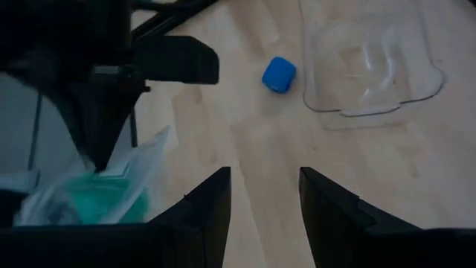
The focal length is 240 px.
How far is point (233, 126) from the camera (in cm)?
51.1
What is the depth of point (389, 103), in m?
0.399
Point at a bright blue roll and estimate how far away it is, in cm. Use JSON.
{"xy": [280, 74], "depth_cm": 45.7}
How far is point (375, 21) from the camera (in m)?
0.455
